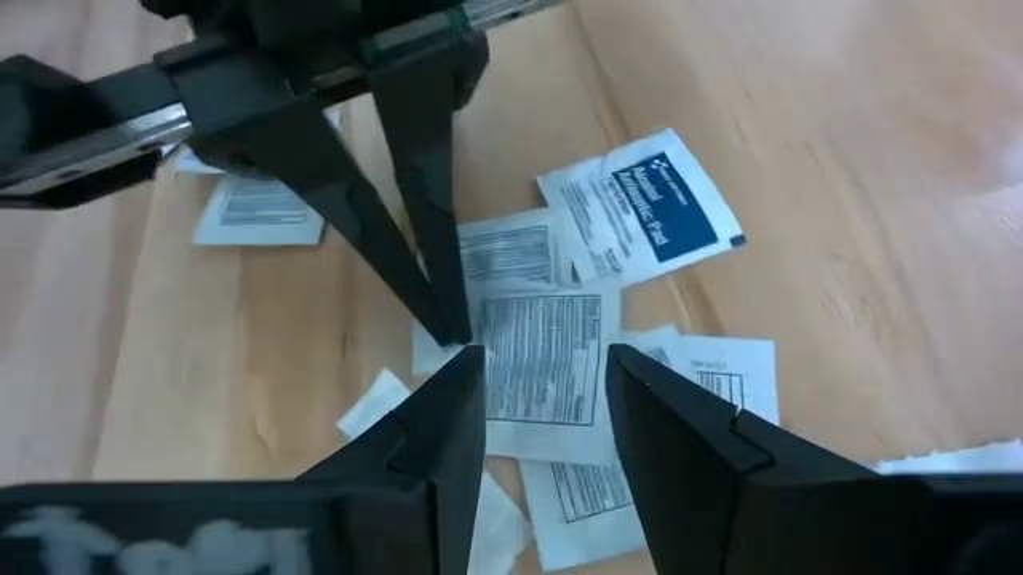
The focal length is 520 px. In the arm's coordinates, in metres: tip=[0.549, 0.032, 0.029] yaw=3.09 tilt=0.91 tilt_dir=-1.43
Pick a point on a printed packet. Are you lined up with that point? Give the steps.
Printed packet: pixel (536, 360)
Where the gripper would land if lowered vertically: (578, 418)
Offset right in the picture ≈ -0.011 m
Offset up in the picture ≈ 0.016 m
Picture right, in the arm's axes = (cos(yaw), sin(yaw)) = (cos(3.09), sin(3.09)) = (-0.999, 0.052)
Picture up, in the arm's axes = (-sin(yaw), cos(yaw)) = (-0.052, -0.999)
Move = offset right × picture right + offset up × picture up = -0.011 × (-0.999, 0.052) + 0.016 × (-0.052, -0.999) = (0.010, -0.017) m
Target = tip + move = (0.549, 0.032) + (0.010, -0.017) = (0.559, 0.015) m
Distance to move = √(0.010² + (-0.017)²) = 0.01972 m
Lined up (within 0.02 m)? 0.01972 < 0.02, so yes
